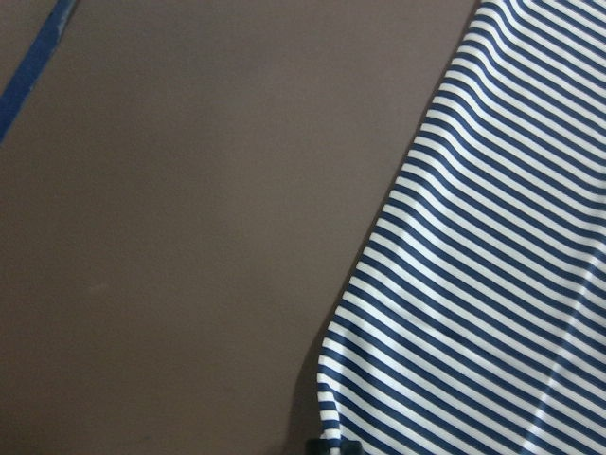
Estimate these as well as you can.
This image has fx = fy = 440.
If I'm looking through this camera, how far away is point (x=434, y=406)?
164 mm.
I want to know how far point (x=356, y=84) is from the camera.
183 mm.
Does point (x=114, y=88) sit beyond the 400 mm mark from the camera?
No.
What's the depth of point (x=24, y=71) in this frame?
179 mm.
